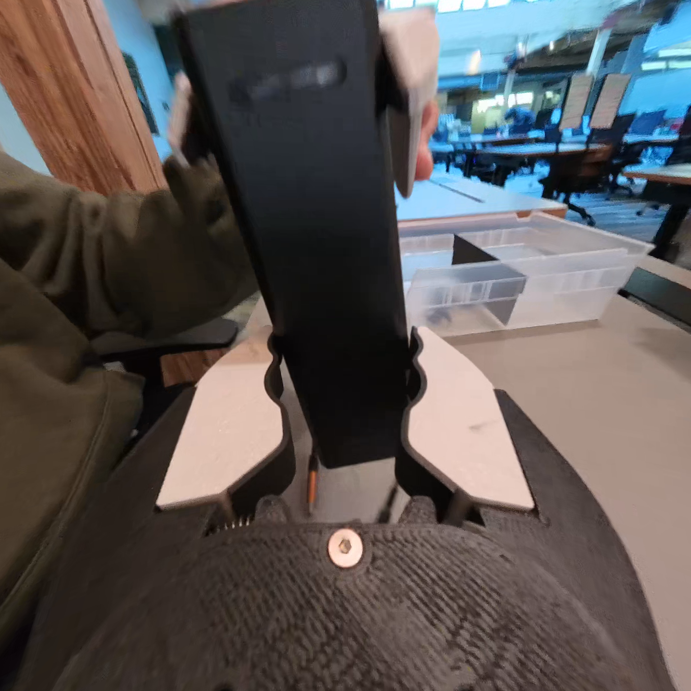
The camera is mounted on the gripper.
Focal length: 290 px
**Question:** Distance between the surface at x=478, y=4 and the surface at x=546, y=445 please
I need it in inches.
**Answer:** About 303.0 in, straight-line.

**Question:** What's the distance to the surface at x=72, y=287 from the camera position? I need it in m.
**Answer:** 0.290 m from the camera.

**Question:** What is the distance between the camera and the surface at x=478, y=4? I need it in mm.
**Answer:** Roughly 4802 mm.

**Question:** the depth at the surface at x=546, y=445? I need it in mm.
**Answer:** Maybe 73 mm.

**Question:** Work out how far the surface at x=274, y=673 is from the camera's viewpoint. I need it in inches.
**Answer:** 1.5 in or so.

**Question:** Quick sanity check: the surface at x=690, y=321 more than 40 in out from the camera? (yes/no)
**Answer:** no

